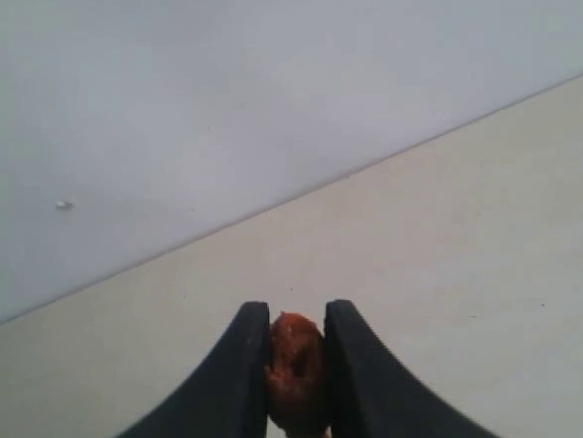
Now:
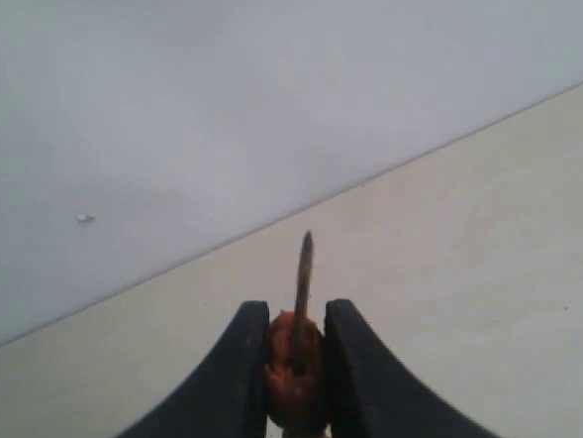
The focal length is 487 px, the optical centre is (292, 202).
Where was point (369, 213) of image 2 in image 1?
[356, 204]
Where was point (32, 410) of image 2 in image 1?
[12, 398]
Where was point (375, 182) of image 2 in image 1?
[362, 174]
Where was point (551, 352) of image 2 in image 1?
[532, 343]
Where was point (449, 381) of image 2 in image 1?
[431, 371]
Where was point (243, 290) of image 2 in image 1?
[231, 281]
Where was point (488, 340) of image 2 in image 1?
[470, 331]
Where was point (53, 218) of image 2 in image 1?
[36, 204]
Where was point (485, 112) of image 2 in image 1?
[473, 105]
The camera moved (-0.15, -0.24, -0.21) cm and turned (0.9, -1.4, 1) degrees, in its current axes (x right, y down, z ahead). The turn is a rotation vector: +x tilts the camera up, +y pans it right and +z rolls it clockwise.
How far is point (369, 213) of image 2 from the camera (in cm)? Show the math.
Same point in image 1: (356, 204)
Lens distortion: small
Without the rotation = (356, 204) rotated by (-0.9, 1.4, -1) degrees = (368, 210)
Disparity in y = 210 - 213 = -3 px, too small to triangulate
Depth ≈ 44.3 cm
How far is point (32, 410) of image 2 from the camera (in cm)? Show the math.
Same point in image 1: (12, 398)
Lens distortion: small
Without the rotation = (12, 398) rotated by (-0.9, 1.4, -1) degrees = (29, 409)
Disparity in x = 29 - 32 = -3 px, too small to triangulate
Depth ≈ 59.4 cm
